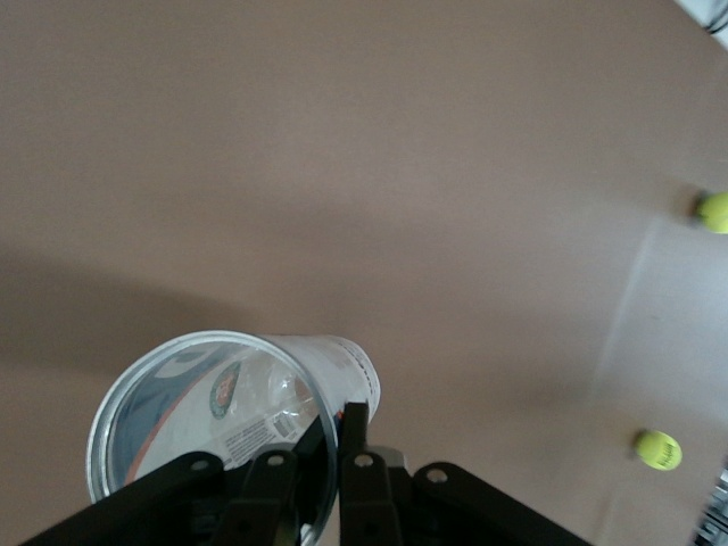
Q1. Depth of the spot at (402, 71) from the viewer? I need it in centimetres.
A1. 40.1 centimetres

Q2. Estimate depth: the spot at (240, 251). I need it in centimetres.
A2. 37.4 centimetres

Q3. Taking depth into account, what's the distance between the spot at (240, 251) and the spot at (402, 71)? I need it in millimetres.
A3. 219 millimetres

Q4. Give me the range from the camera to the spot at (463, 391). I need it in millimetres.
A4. 566 millimetres

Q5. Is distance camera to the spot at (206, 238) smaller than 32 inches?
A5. yes

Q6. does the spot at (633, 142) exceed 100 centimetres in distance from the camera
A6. no

